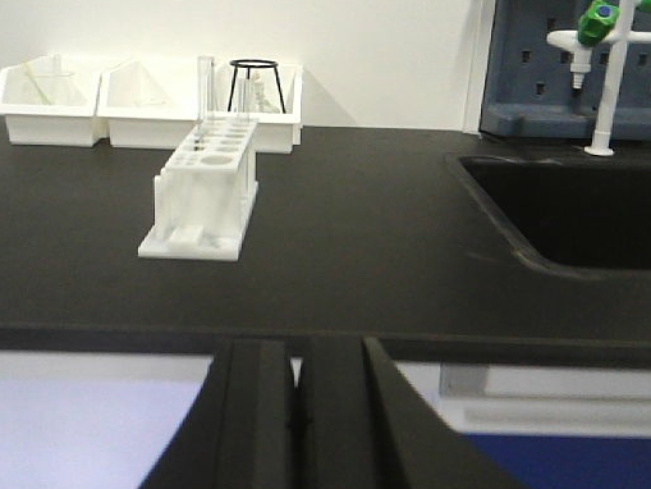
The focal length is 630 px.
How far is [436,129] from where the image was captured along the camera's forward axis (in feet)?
3.928

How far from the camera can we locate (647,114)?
116.0 centimetres

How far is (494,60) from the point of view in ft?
3.759

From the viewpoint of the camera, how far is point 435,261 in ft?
2.120

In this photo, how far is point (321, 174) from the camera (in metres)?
0.908

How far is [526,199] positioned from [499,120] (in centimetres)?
17.1

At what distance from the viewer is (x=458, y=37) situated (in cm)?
115.2

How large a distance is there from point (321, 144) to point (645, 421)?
0.657 m

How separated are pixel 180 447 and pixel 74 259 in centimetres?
56.1

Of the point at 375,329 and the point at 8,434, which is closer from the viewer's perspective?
the point at 375,329

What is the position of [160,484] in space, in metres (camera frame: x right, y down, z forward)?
(-0.020, 0.029, 0.079)

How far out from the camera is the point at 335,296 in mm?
566

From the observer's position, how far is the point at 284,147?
0.997 metres

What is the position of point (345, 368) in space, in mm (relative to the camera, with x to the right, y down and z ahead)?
(3, 21, 110)

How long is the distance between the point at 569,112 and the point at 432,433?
3.833 ft

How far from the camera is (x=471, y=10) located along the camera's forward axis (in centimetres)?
113.5

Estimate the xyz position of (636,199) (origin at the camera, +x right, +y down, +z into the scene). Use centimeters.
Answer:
(48.9, -7.3, 103.0)

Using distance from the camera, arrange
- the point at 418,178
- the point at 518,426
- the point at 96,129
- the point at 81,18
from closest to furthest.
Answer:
the point at 518,426 < the point at 418,178 < the point at 96,129 < the point at 81,18

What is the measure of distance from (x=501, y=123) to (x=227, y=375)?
1.082 m

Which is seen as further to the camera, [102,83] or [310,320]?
[102,83]

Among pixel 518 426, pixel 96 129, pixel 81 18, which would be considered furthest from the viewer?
pixel 81 18

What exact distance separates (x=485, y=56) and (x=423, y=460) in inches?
46.04

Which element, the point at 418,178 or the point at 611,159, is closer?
the point at 418,178
